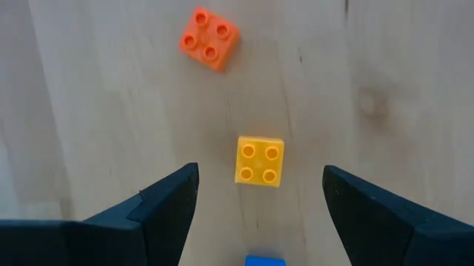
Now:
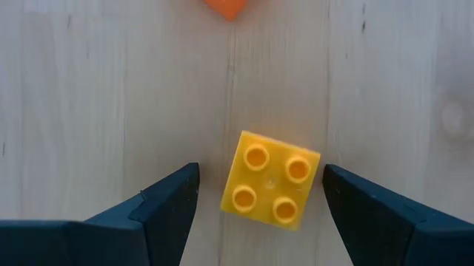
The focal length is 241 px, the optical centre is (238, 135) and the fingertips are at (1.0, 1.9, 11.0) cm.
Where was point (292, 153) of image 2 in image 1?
[267, 144]
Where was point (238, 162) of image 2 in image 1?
[239, 156]
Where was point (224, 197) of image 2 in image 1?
[235, 175]
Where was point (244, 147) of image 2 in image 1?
[241, 146]
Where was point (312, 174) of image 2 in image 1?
[280, 154]
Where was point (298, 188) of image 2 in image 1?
[274, 162]
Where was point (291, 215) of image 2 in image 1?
[273, 178]
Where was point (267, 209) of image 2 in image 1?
[259, 177]
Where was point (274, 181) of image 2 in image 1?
[261, 161]
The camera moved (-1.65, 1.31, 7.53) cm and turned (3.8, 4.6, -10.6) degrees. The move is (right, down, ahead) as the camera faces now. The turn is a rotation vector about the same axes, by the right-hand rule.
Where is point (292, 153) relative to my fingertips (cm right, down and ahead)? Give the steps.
Match in image 1: (267, 144)
Lens distortion: small
Corrected for the turn = (267, 144) rotated by (-3.8, -4.6, 10.6) degrees = (244, 163)
Shift in x = 244 - 292 = -48 px
Pixels from centre = 244 - 238 = 6 px
Depth = (focal length * move right - pixels from centre * move ahead) / shift = (241 * (-1.65) - 6 * 7.53) / (-48) = (-397.65 - 45.18) / (-48) = -442.83 / (-48) = 9.2 cm
Right of the camera = (x - centre x) * depth / focal length = (292 - 238) * 9.2 / 241 = 2.1 cm
Down from the camera = (y - centre y) * depth / focal length = (153 - 135) * 9.2 / 241 = 0.7 cm
From the fingertips = (right, down, depth) - fingertips = (2.1, 0.7, 9.2) - (1.0, 1.9, 11.0) = (1.1, -1.2, -1.8) cm
Is that point where the fingertips would close? maybe
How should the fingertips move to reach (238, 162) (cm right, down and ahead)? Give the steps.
Match in image 1: (239, 156)
Lens distortion: small
Corrected for the turn = (239, 156) rotated by (-3.8, -4.6, 10.6) degrees = (214, 170)
Shift in x = 214 - 238 = -24 px
Pixels from centre = 214 - 238 = -24 px
Depth = (focal length * move right - pixels from centre * move ahead) / shift = (241 * (-1.65) - (-24) * 7.53) / (-24) = (-397.65 - (-180.72)) / (-24) = -216.93 / (-24) = 9.0 cm
Right of the camera = (x - centre x) * depth / focal length = (238 - 238) * 9.0 / 241 = 0.0 cm
Down from the camera = (y - centre y) * depth / focal length = (162 - 135) * 9.0 / 241 = 1.0 cm
From the fingertips = (right, down, depth) - fingertips = (0.0, 1.0, 9.0) - (1.0, 1.9, 11.0) = (-1.0, -0.9, -2.0) cm
Is that point where the fingertips would close? maybe
